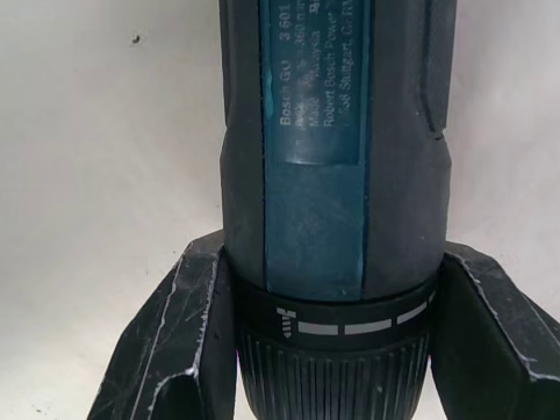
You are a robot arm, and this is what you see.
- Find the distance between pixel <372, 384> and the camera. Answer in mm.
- 77 mm
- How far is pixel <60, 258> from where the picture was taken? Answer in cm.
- 12.1 cm
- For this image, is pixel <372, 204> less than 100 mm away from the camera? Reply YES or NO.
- YES
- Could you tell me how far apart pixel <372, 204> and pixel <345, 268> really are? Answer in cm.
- 1.1 cm
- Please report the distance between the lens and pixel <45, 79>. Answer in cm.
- 10.4 cm
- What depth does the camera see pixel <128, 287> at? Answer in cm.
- 12.1 cm
